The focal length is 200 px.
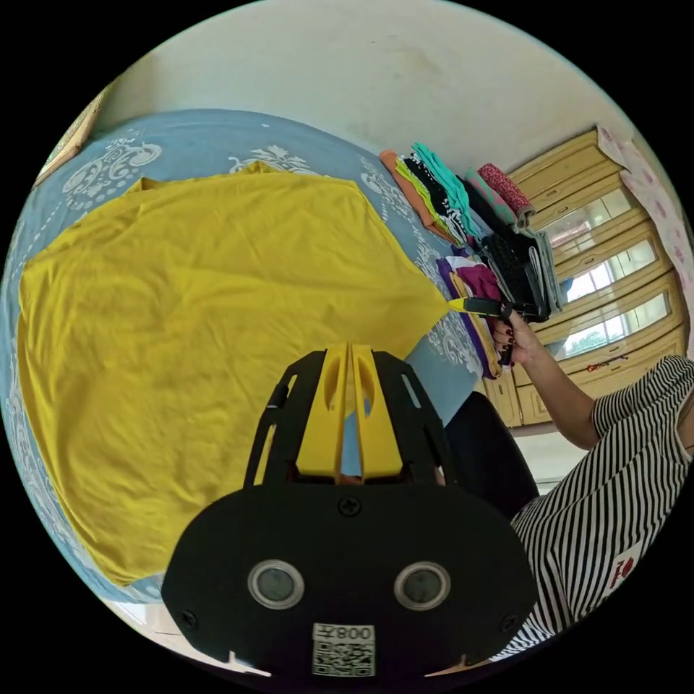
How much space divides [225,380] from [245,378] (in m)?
0.02

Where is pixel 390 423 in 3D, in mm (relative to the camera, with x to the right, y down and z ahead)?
(16, 28, 76)

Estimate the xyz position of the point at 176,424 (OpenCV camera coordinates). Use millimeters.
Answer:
(-183, 77, 157)

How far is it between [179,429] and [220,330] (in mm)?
124

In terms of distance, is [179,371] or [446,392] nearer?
[179,371]

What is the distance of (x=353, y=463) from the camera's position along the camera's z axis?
0.26 meters

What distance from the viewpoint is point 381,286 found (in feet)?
1.30

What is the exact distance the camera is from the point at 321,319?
29.9cm

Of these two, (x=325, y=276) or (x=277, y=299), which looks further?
(x=325, y=276)

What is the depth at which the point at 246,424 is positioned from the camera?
0.20 m

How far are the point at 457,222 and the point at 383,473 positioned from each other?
0.94 metres

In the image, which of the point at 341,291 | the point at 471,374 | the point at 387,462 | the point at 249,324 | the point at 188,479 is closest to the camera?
the point at 387,462

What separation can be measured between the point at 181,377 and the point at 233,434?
0.282ft

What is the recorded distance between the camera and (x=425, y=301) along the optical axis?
1.501 feet

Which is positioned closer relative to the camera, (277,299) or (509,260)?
(277,299)

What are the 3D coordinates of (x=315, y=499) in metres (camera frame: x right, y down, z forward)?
(-0.010, 0.042, 0.048)

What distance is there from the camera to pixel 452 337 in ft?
1.73

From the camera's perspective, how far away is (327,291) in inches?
12.58

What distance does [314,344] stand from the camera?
28.1 centimetres

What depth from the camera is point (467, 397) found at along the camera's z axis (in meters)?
0.50

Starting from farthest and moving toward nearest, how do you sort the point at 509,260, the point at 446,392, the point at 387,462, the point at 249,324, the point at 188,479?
1. the point at 509,260
2. the point at 446,392
3. the point at 249,324
4. the point at 188,479
5. the point at 387,462

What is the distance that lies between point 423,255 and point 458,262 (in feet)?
0.56
